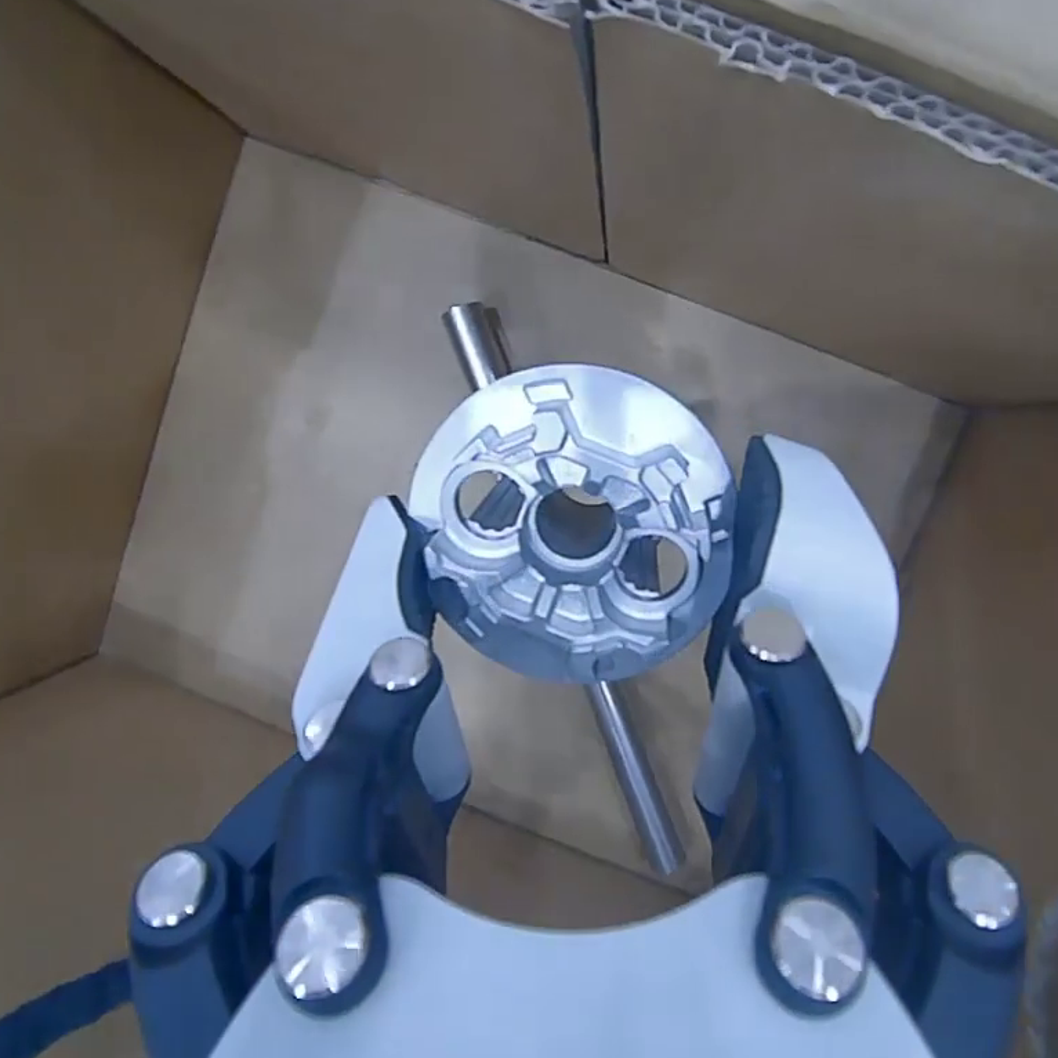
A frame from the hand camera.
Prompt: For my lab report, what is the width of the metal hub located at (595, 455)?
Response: 5.3cm.

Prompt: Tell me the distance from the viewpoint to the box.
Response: 20.3cm.

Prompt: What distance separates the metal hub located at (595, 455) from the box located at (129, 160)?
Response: 20.1cm.

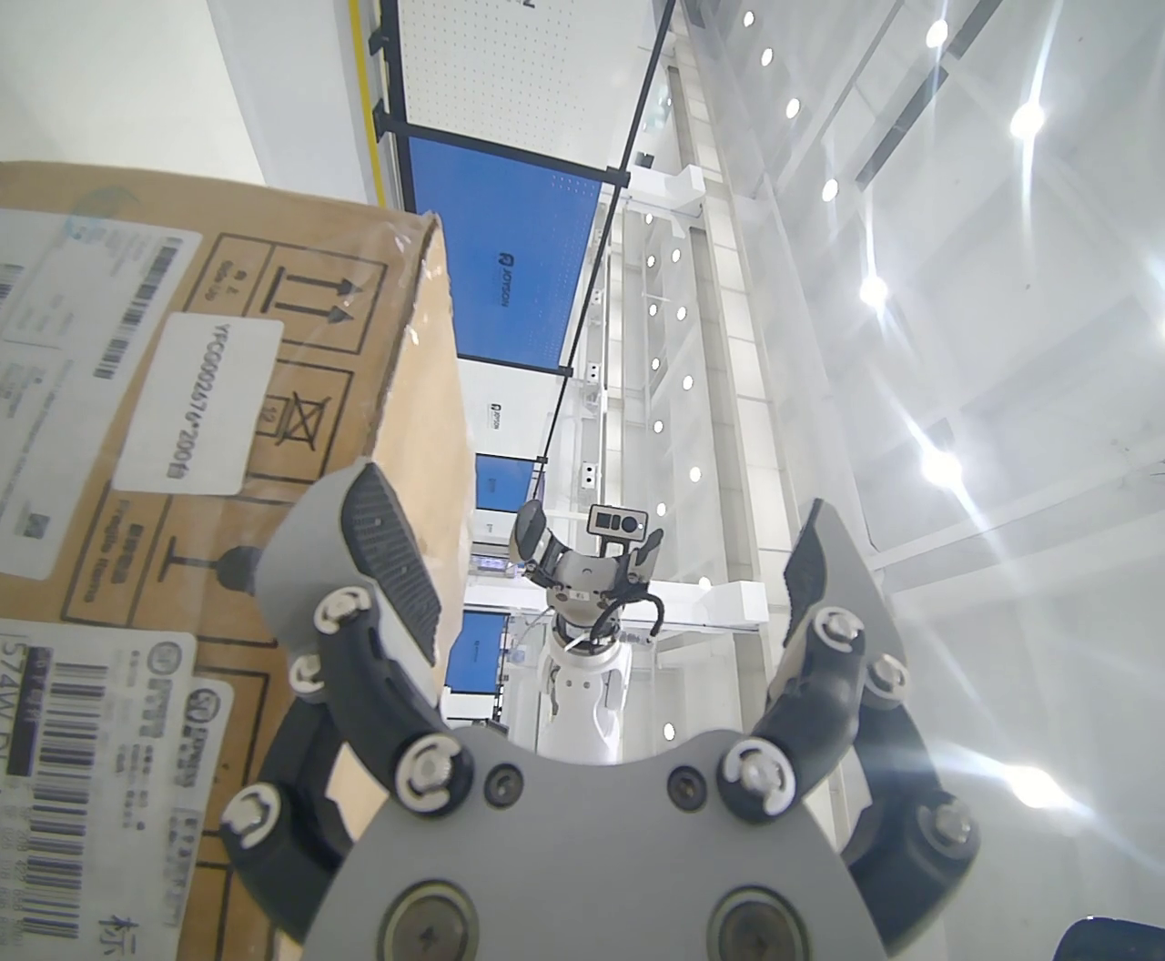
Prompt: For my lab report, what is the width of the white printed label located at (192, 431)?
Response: 3.0cm.

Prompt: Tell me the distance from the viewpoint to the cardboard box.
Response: 12.1cm.

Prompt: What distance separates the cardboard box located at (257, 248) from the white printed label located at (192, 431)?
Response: 5.9cm.

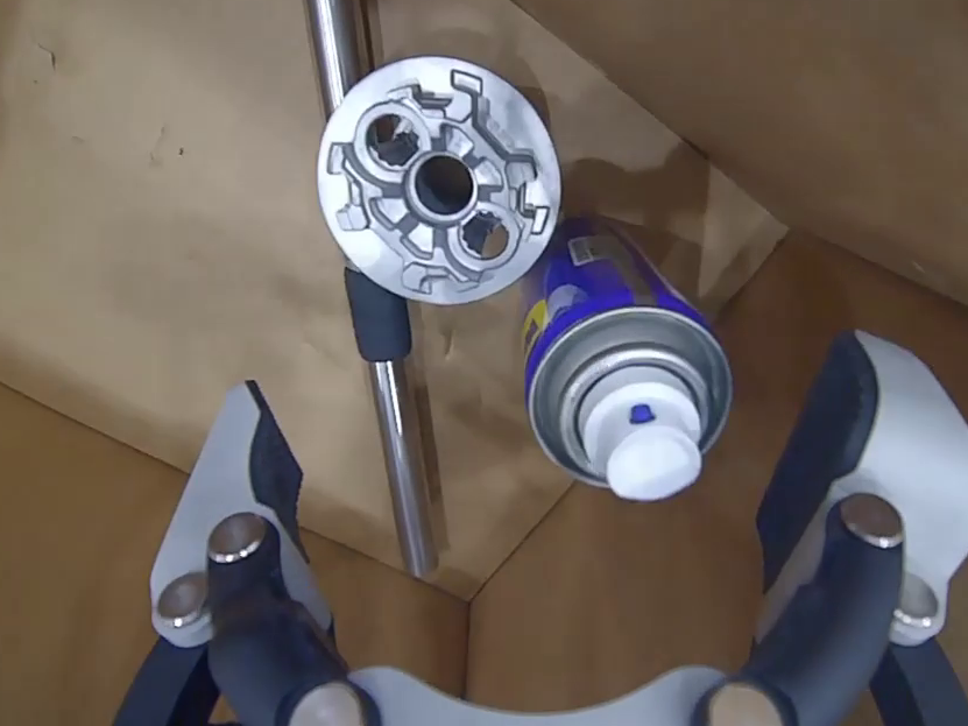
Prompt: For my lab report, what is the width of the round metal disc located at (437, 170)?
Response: 6.2cm.

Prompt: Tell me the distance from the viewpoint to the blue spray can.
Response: 11.8cm.

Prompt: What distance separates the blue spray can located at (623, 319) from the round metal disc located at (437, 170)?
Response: 7.0cm.

